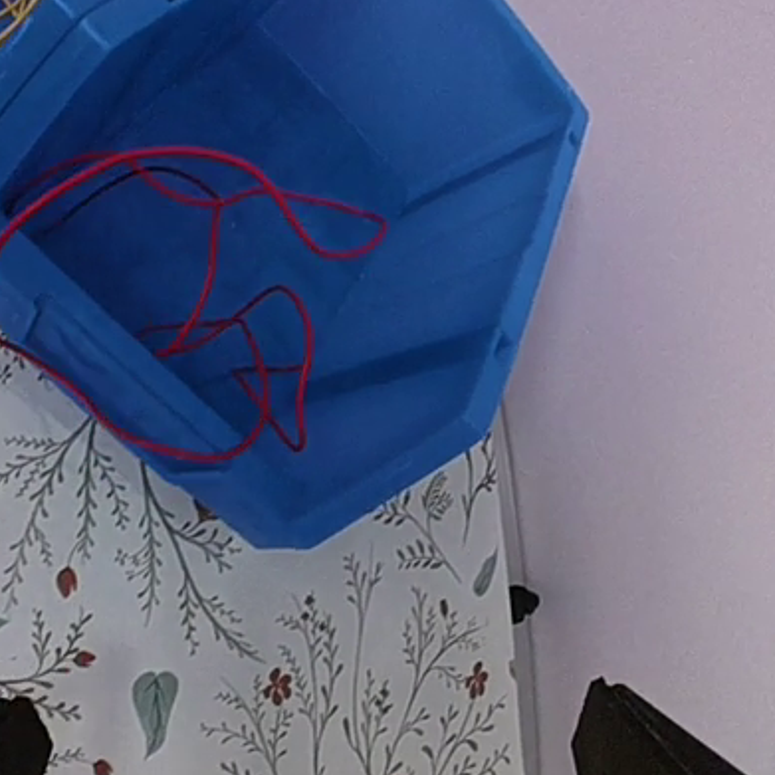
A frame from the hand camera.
1. Which way, and how far, should the hand shift sideways to be centered on the blue bin located at (496, 159)? Round it.
Right 4 inches
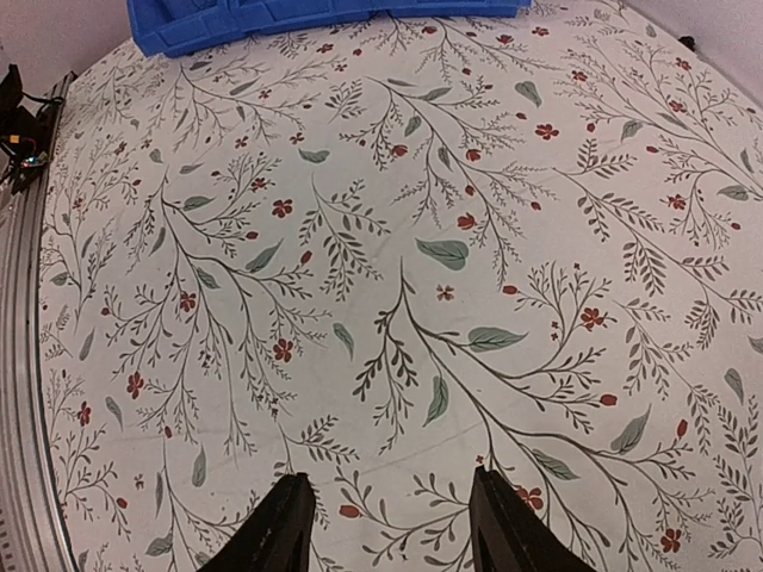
2. Which way, and how far, should the hand shift sideways to be centered on the blue bin located at (310, 18)? Round it.
Left 3 inches
